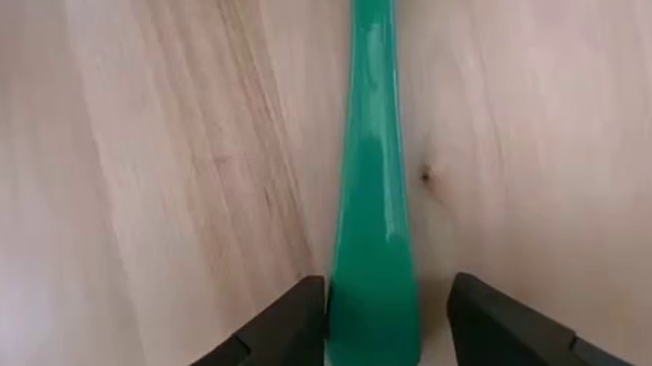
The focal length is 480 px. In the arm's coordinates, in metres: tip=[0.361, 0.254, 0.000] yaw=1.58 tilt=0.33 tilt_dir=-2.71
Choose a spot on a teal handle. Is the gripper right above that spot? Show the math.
Teal handle: at (374, 347)
Spot straight below the gripper: (393, 298)
Offset right in the picture ≈ -0.004 m
Offset up in the picture ≈ -0.011 m
Picture right, in the arm's axes = (cos(yaw), sin(yaw)) = (cos(1.58), sin(1.58)) = (-0.009, 1.000)
Picture up, in the arm's axes = (-sin(yaw), cos(yaw)) = (-1.000, -0.009)
Move = offset right · picture right + offset up · picture up = -0.004 · (-0.009, 1.000) + (-0.011) · (-1.000, -0.009) = (0.011, -0.004) m
Target = tip + move = (0.361, 0.254) + (0.011, -0.004) = (0.372, 0.250) m
Length of the move = √(0.011² + (-0.004)²) = 0.012 m
Lined up (within 0.02 m)? 0.012 < 0.02, so yes
